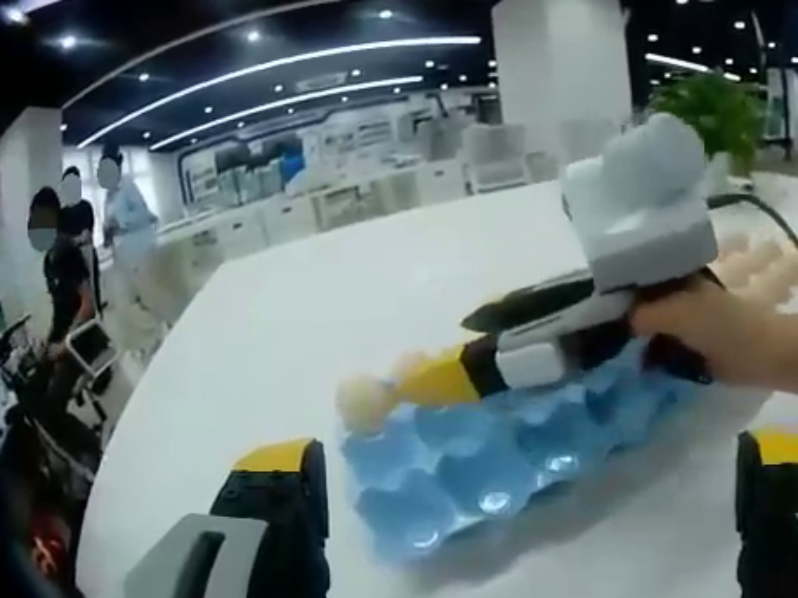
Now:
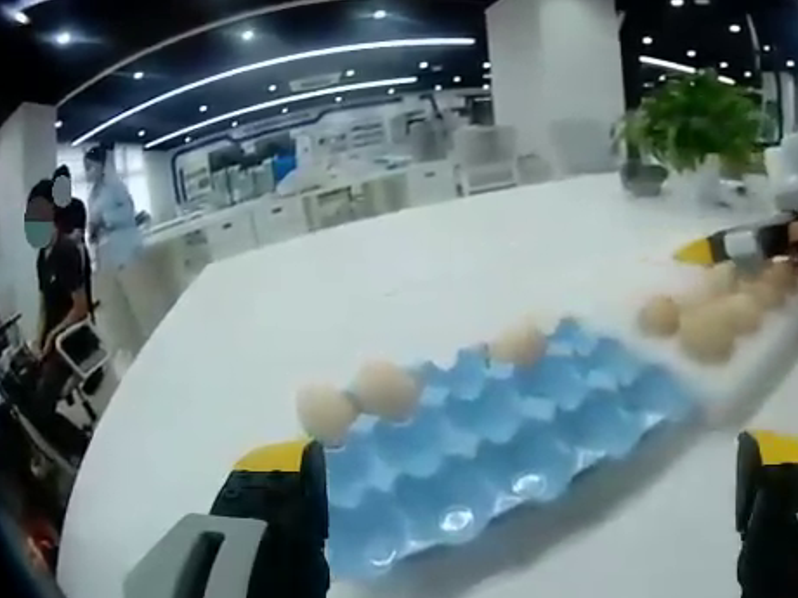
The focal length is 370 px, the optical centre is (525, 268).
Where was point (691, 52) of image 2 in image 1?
[696, 49]
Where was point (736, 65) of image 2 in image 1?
[741, 61]
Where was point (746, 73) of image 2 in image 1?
[752, 70]
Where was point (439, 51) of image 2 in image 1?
[445, 50]
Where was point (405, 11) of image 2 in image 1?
[409, 10]
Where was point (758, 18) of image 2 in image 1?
[763, 14]
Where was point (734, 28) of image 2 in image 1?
[739, 25]
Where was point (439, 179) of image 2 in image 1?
[448, 178]
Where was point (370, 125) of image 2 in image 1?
[377, 124]
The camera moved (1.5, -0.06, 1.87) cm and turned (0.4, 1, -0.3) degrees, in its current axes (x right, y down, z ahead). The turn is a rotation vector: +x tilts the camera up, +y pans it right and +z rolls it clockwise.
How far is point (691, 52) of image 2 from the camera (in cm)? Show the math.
In image 1: (696, 49)
Lens distortion: too large to triangulate
Estimated depth ≈ 420.0 cm
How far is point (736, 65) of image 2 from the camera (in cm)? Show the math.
In image 1: (741, 61)
Lens distortion: too large to triangulate
Estimated depth ≈ 439.0 cm
